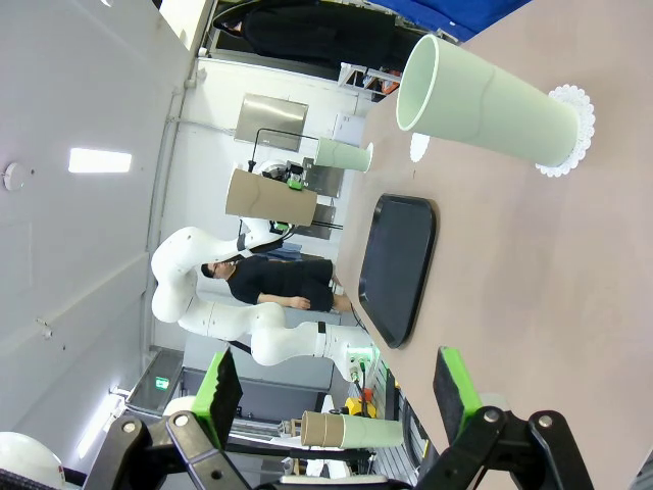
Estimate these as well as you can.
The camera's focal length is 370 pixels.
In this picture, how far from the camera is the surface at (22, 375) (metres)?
1.660 metres

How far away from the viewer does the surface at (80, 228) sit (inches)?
94.2 inches

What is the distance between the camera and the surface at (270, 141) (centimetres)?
429.0 centimetres

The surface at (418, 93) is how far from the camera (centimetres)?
31.5 centimetres

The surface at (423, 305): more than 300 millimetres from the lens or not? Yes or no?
yes

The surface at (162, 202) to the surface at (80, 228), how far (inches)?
70.1 inches

